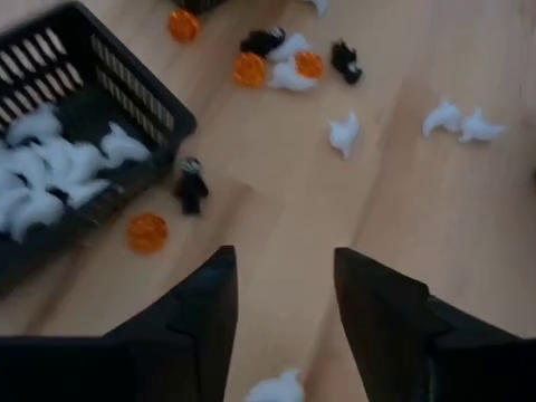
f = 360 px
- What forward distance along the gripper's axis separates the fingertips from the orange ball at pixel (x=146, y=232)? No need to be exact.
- 0.09 meters forward.
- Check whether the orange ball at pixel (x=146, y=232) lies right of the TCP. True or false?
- false
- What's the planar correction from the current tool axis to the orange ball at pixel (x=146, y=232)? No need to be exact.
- 0.08 meters left, 0.03 meters down.
